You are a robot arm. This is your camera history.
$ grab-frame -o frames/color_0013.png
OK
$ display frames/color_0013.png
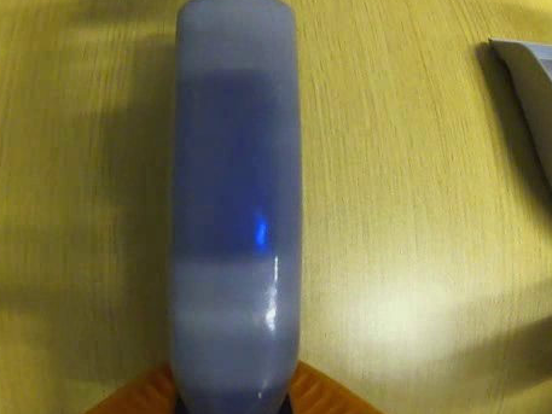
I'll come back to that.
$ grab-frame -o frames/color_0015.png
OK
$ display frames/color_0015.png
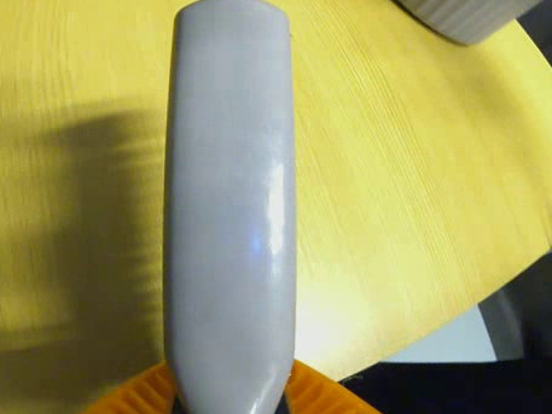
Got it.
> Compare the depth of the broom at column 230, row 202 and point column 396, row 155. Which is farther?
point column 396, row 155
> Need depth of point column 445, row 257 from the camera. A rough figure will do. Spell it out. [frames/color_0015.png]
twenty-six centimetres
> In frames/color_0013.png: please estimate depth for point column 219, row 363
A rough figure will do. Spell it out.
nine centimetres
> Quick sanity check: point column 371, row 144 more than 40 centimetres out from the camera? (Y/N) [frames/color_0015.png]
N
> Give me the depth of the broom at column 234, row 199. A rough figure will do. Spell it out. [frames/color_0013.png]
nine centimetres
